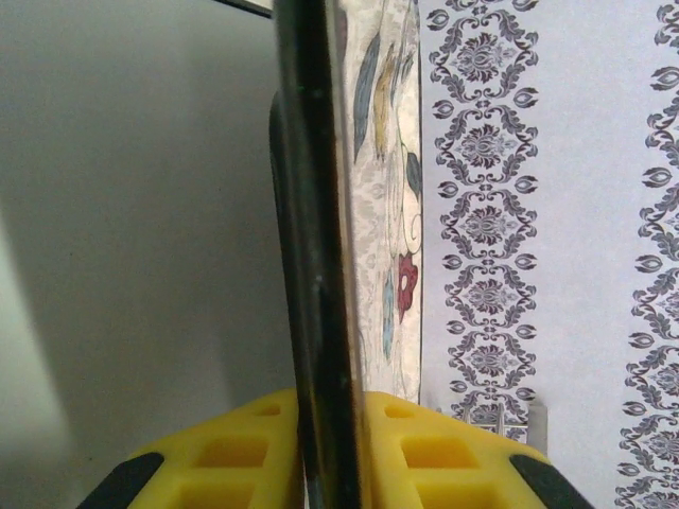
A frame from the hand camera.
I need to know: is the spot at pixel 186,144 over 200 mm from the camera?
no
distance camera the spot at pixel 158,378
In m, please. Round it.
It's about 0.13 m away.
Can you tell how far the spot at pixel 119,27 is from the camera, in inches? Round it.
I'd estimate 5 in.
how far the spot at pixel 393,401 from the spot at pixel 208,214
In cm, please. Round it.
~10 cm
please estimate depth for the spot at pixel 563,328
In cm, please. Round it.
32 cm or so.
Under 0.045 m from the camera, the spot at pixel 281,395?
no
